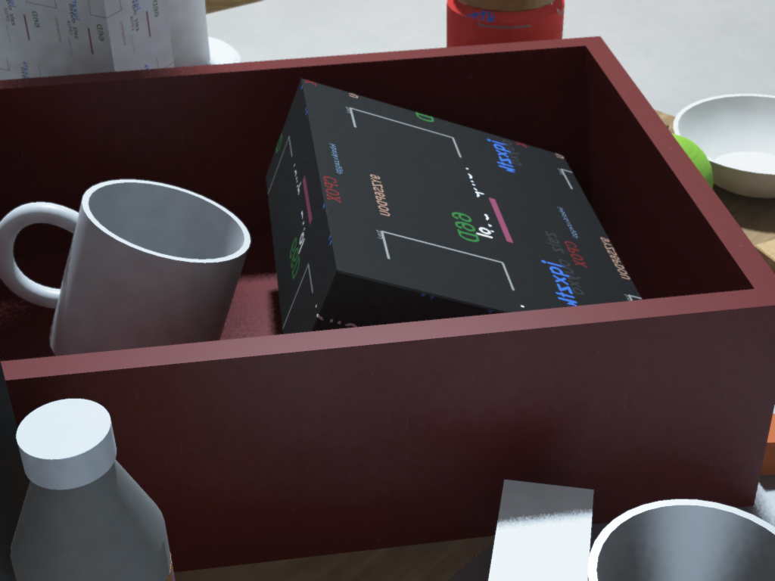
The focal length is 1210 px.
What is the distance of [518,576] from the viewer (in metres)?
0.486

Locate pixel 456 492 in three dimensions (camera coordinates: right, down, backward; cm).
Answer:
(3.2, 9.3, -55.3)

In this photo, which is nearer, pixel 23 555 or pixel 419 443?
pixel 23 555

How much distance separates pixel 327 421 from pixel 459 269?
0.103m

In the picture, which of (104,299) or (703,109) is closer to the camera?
(104,299)

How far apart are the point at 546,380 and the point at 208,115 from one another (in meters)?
0.320

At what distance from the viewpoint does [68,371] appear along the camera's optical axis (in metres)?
0.489

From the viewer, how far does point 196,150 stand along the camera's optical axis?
756 millimetres

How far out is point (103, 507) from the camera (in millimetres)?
395

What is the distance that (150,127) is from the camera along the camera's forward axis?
74.3cm

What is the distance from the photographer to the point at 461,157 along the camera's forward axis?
2.251 feet

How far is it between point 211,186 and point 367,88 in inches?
4.66

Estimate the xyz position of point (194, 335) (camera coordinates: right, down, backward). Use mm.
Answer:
(-94, 22, -587)

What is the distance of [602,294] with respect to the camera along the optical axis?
1.989 feet

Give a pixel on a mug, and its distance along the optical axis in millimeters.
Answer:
[131,278], 561 millimeters

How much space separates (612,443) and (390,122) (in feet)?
0.787

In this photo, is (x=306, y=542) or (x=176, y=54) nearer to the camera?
(x=306, y=542)

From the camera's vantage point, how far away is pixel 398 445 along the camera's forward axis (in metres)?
0.532
